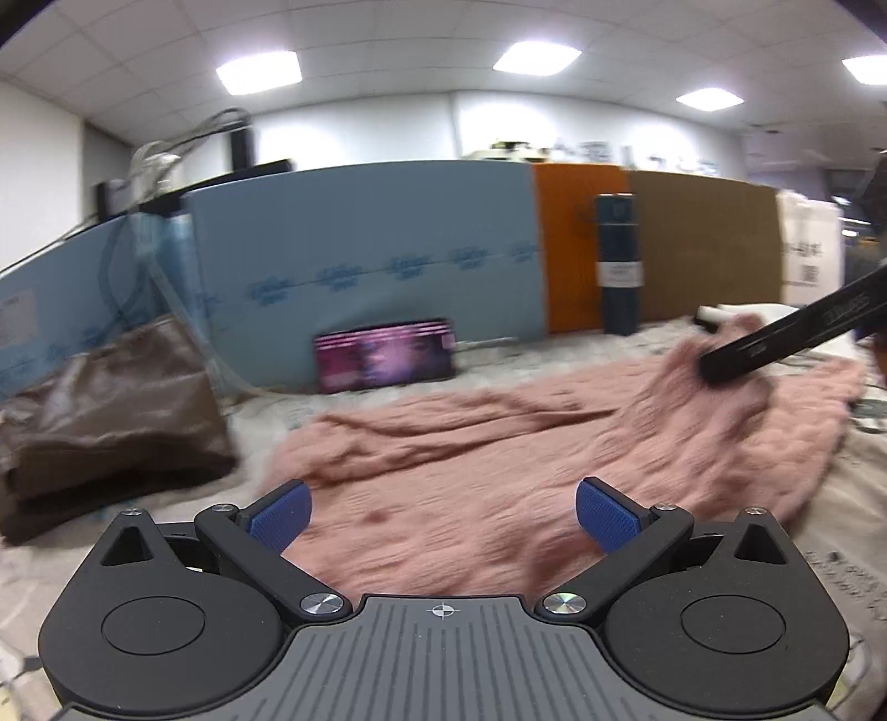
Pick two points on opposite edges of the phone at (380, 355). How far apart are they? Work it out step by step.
Actual size ≈ 16.4 cm
Endpoints: (317, 364), (454, 346)
Size in the image = √((454 − 317)² + (364 − 346)²) = 138 px
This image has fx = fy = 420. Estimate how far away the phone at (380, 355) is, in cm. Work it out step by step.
Distance = focal length × actual size ÷ size in the image = 420 × 16.4 ÷ 138 = 49.9 cm
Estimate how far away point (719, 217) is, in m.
0.625
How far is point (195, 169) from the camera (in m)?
3.119
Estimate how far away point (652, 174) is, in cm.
60.6
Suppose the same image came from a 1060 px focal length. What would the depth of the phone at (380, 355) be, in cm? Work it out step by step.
Distance = focal length × actual size ÷ size in the image = 1060 × 16.4 ÷ 138 = 126.0 cm
